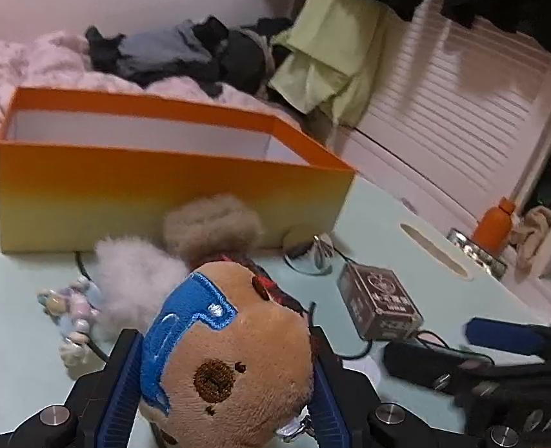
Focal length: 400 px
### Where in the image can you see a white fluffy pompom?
(x=125, y=275)

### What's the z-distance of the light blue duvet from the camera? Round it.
I can't tell, because I don't see any light blue duvet.

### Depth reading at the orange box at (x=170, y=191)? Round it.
Maybe 22 cm.

